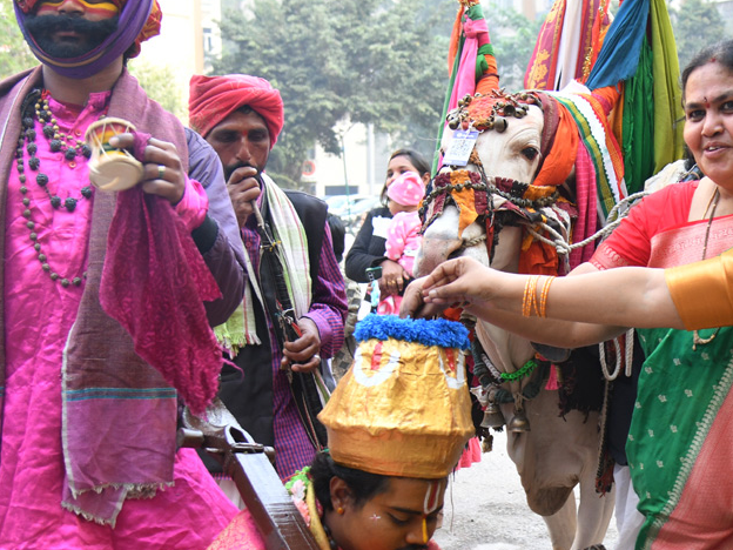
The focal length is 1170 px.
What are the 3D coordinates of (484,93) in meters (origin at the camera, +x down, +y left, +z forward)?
(-0.59, -0.39, 3.84)

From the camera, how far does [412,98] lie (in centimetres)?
4101

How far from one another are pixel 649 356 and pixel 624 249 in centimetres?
31

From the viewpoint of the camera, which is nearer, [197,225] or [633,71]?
[197,225]

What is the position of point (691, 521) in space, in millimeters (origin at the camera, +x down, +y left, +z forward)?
(590, -779, 2727)

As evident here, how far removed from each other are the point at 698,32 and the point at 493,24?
15.1 metres

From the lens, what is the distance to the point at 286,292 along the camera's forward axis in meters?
4.06

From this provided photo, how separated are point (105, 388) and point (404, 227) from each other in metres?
5.84

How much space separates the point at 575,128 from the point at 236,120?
1.14 meters

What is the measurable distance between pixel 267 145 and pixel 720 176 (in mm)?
1853

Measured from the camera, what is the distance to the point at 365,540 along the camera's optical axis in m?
2.38

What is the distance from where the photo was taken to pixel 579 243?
11.3ft

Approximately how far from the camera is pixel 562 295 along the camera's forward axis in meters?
2.66

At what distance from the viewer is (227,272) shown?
9.77 feet

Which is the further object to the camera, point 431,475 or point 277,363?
point 277,363

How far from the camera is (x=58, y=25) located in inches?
114

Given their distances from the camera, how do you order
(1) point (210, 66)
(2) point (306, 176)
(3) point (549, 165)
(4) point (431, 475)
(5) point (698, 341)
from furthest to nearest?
(2) point (306, 176)
(1) point (210, 66)
(3) point (549, 165)
(5) point (698, 341)
(4) point (431, 475)

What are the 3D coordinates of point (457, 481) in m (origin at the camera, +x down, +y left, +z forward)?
(1.44, -0.63, 8.11)

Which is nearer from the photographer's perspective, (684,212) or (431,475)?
(431,475)

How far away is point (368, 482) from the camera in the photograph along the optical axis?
236 centimetres

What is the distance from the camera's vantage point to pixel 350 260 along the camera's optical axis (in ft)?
27.5

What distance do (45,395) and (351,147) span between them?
68469 mm

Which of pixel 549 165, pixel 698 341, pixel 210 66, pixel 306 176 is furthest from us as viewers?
pixel 306 176
